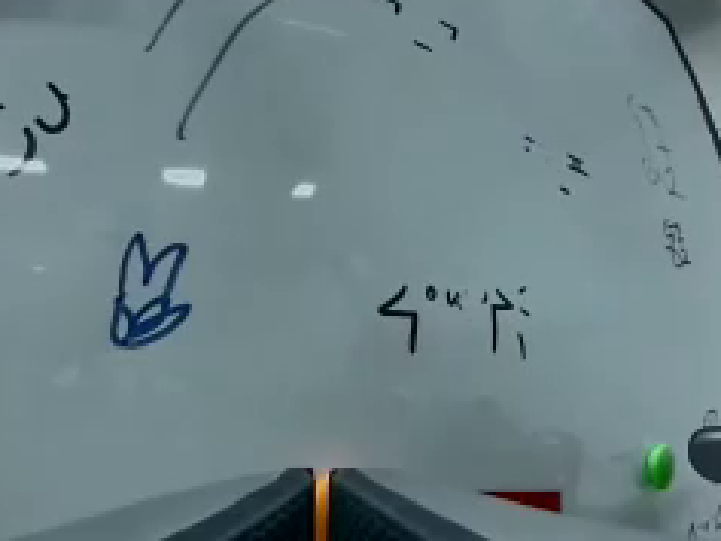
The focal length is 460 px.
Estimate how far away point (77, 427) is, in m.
0.121
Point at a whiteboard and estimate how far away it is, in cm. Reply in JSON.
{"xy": [250, 150], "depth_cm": 17.4}
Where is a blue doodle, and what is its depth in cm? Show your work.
Pixel: (150, 317)
Opposite edges: (145, 346), (162, 250)
Apparent size = sqrt((162 - 145)^2 + (346 - 250)^2) = 97 px
Actual size: about 3.1 cm
Depth = focal length * actual size / apparent size = 460 * 3.1 / 97 = 14.7 cm
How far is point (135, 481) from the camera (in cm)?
12.3
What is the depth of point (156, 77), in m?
0.166
